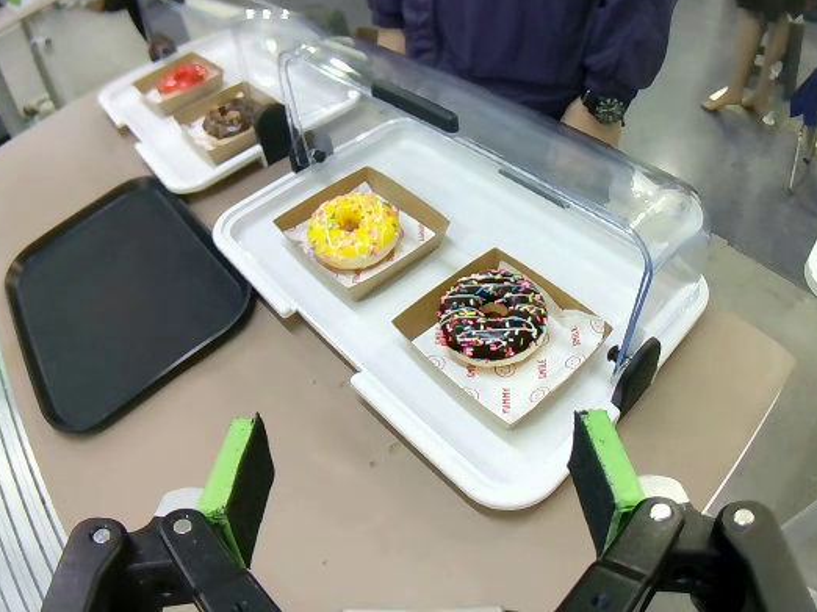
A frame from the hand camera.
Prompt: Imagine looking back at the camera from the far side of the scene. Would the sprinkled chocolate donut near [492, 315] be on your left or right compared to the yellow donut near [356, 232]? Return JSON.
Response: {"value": "left"}

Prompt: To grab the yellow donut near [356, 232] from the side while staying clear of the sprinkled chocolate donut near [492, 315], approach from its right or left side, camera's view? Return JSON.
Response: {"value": "left"}

